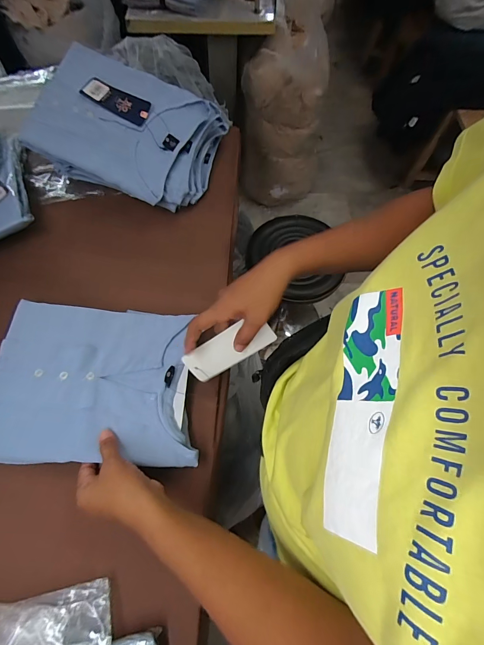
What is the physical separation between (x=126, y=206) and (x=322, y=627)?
63.9 centimetres

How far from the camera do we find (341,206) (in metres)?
1.78

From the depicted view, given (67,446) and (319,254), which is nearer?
(319,254)

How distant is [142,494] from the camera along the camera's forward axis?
0.33 m

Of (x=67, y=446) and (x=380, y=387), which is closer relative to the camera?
(x=380, y=387)

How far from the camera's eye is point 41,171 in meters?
0.65

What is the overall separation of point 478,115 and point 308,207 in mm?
796

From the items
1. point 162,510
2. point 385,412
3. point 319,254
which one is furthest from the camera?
point 319,254

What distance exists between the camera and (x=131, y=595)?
36.4 cm

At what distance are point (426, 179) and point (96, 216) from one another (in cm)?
170.1

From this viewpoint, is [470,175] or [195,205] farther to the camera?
[195,205]

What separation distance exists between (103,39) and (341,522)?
1996 millimetres

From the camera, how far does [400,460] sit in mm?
164

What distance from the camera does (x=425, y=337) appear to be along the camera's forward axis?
190mm

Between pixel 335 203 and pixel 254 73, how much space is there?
2.510 feet

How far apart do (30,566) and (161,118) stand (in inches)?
26.43

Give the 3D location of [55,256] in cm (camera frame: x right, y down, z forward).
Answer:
(-32.9, -11.6, 57.7)

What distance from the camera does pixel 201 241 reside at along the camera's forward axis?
1.962ft

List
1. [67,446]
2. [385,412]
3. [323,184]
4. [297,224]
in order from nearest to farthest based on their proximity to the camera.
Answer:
[385,412] < [67,446] < [297,224] < [323,184]

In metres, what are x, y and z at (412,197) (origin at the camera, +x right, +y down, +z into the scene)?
(0.193, -0.141, 0.370)

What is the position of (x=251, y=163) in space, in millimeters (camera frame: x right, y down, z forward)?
(43, -734, 1509)

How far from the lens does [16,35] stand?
4.514 ft

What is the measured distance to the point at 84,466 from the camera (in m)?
0.39
